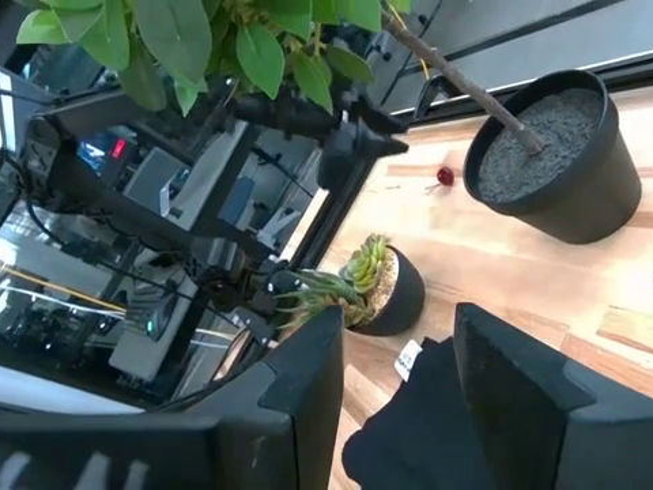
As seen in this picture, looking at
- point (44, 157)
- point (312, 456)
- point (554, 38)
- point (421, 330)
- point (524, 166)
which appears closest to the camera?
point (312, 456)

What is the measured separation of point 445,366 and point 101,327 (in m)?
3.60

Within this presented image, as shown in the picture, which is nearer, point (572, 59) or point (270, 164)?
point (572, 59)

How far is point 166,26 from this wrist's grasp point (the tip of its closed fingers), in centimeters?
14.0

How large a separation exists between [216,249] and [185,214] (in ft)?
2.13

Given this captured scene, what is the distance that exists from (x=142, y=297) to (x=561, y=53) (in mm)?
1964

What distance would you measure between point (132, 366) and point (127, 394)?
8.465 feet

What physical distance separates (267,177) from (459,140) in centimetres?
313.0

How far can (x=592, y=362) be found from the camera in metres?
0.30

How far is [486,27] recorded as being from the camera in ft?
8.62

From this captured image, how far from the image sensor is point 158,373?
106.7 cm

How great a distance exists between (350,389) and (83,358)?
11.554ft

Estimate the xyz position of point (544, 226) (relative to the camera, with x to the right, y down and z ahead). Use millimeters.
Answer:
(171, -14, 331)

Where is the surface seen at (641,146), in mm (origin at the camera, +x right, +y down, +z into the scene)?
(265, -83, 348)

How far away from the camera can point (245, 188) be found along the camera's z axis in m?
3.54

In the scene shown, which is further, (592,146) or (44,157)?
(44,157)

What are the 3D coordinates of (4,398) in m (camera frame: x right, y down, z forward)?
(-2.063, 0.986, 3.004)

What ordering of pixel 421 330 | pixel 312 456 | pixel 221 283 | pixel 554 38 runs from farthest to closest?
1. pixel 554 38
2. pixel 221 283
3. pixel 421 330
4. pixel 312 456

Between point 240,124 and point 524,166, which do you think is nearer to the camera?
point 524,166

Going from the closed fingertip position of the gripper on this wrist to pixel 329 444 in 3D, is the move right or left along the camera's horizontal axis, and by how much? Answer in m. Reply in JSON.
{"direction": "left", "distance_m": 0.019}

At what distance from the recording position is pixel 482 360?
8.3 cm

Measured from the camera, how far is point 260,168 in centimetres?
359.9

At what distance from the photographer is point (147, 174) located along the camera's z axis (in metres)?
1.83

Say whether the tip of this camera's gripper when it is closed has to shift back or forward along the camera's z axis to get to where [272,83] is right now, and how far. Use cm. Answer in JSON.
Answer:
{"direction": "forward", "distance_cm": 8.8}

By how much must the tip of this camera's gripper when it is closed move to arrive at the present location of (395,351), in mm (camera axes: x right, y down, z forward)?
(56, 98, 369)

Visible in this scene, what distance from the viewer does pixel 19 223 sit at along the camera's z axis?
10.617 feet

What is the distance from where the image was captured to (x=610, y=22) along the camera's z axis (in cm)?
170.8
